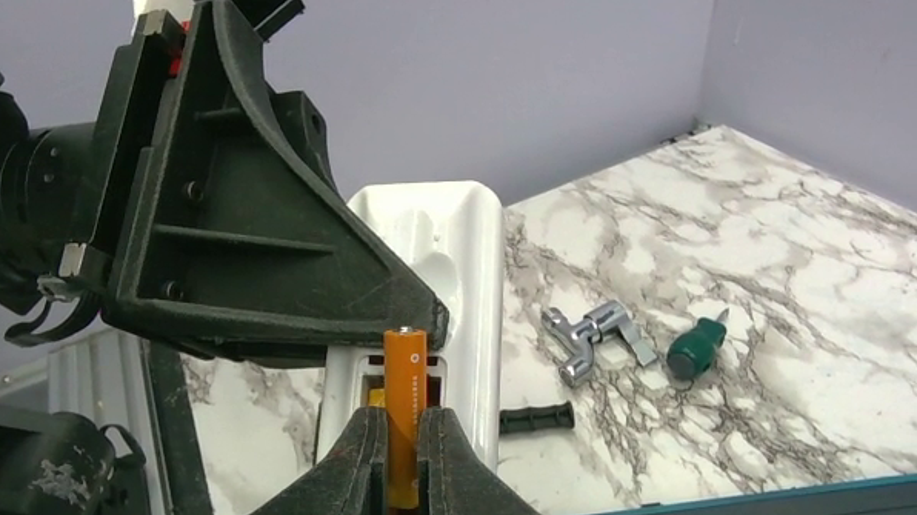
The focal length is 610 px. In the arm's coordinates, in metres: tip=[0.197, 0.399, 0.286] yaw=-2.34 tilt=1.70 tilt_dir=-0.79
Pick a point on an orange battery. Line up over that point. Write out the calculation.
Orange battery: pixel (403, 345)
Going straight down, the gripper lands at: (408, 424)
Error right in the picture ≈ 0.002 m
Error up in the picture ≈ 0.005 m
Picture right, in the arm's axes = (cos(yaw), sin(yaw)) = (cos(-2.34), sin(-2.34)) = (-0.696, -0.718)
Picture up, in the arm's axes = (-sin(yaw), cos(yaw)) = (0.718, -0.696)
Move = error right × picture right + error up × picture up = 0.002 × (-0.696, -0.718) + 0.005 × (0.718, -0.696) = (0.002, -0.005) m
New position = tip + move = (0.197, 0.399) + (0.002, -0.005) = (0.199, 0.394) m
Distance to move = √(0.002² + (-0.005)²) = 0.005 m
Already lined up (within 0.02 m)? 0.005 < 0.02, so yes
